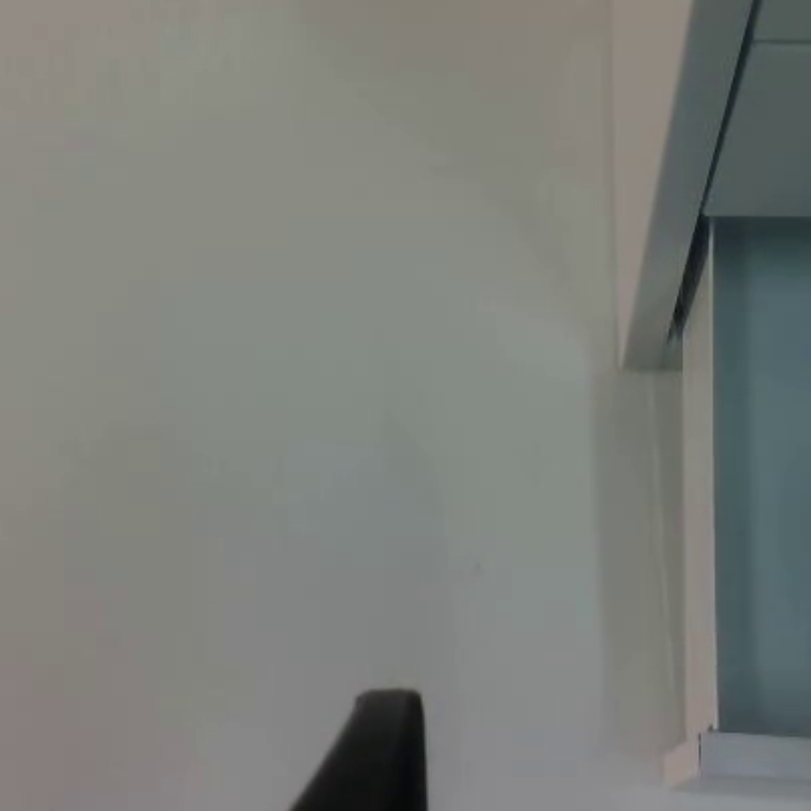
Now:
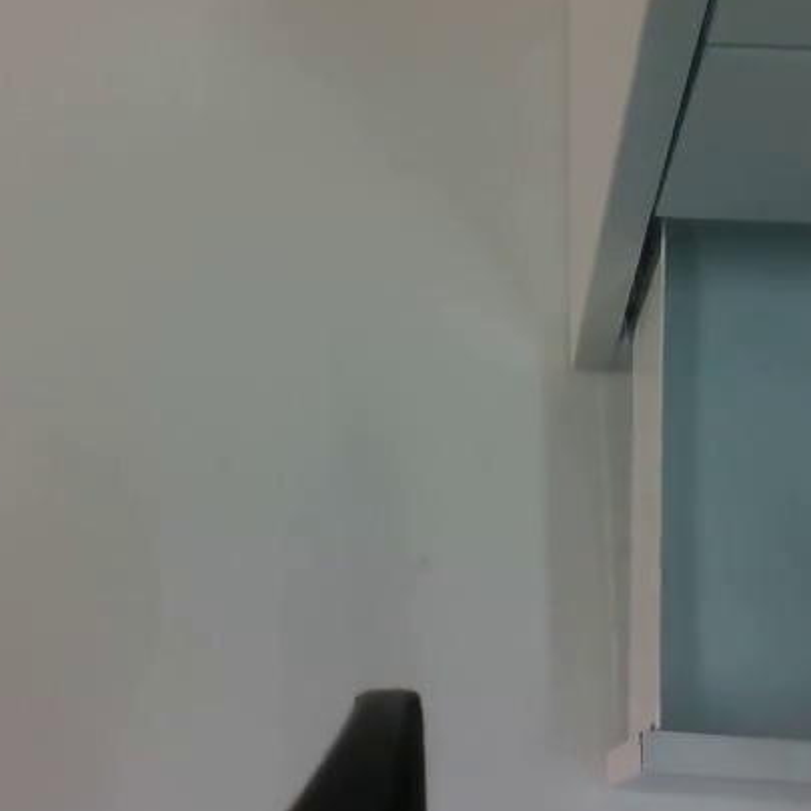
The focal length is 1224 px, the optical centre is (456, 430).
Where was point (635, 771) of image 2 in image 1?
[693, 774]
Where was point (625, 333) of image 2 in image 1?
[674, 332]
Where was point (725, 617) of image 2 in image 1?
[782, 617]
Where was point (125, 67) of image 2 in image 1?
[171, 80]
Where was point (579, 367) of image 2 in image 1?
[628, 368]
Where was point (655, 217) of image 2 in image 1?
[703, 215]
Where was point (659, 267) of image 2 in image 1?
[707, 266]
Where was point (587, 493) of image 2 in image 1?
[639, 494]
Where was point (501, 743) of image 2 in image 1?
[557, 746]
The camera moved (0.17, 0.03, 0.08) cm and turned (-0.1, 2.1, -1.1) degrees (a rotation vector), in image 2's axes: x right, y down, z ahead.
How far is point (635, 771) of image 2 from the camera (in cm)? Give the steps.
In image 1: (693, 774)
Lens distortion: small
Without the rotation = (693, 774) rotated by (0.1, -2.1, 1.1) degrees = (640, 774)
Parallax in x = 640 − 635 = 5 px, too small to triangulate
Depth by eye ≈ 37.8 cm
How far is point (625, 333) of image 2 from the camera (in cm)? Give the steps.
In image 1: (674, 332)
Lens distortion: small
Without the rotation = (674, 332) rotated by (0.1, -2.1, 1.1) degrees = (630, 334)
Parallax in x = 630 − 625 = 5 px, too small to triangulate
Depth by eye ≈ 46.5 cm
